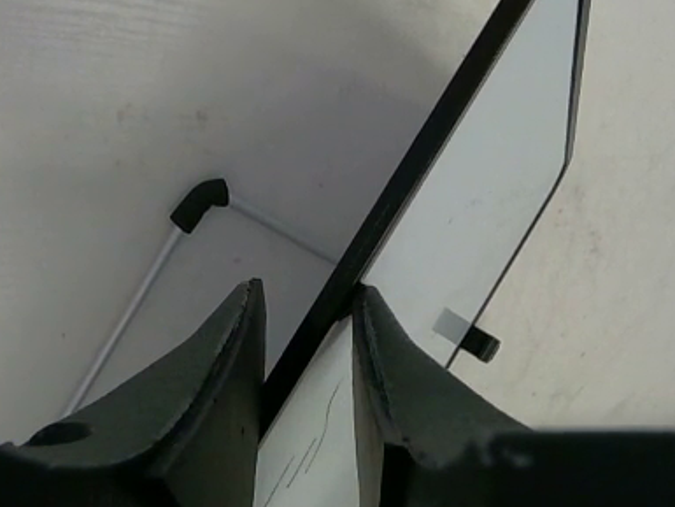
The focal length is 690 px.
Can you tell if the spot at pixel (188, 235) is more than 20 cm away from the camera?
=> Yes
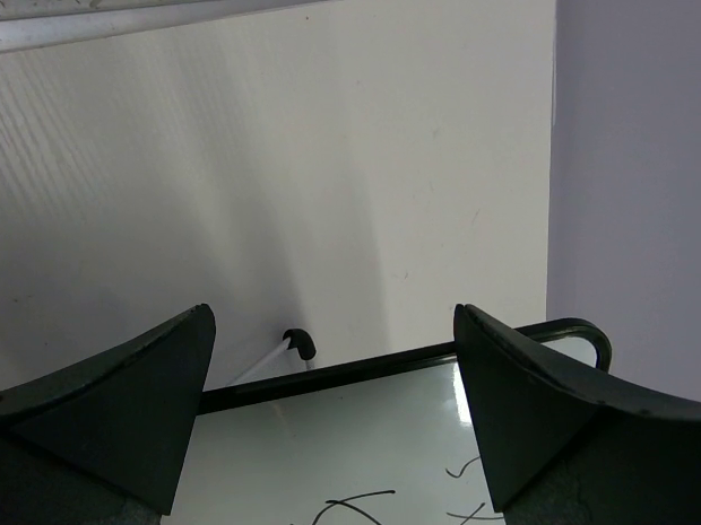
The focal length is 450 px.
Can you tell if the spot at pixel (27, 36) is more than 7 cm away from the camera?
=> Yes
